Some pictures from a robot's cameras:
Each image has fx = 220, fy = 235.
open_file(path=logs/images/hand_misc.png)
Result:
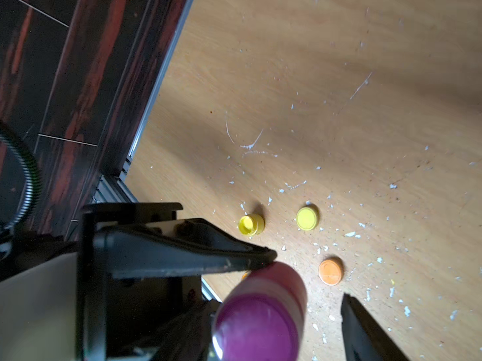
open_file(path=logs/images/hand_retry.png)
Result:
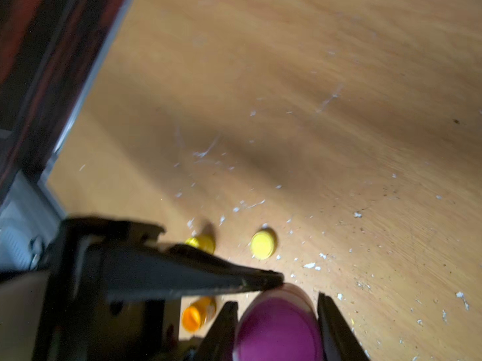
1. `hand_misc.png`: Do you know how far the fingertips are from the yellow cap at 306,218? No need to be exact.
9 in.
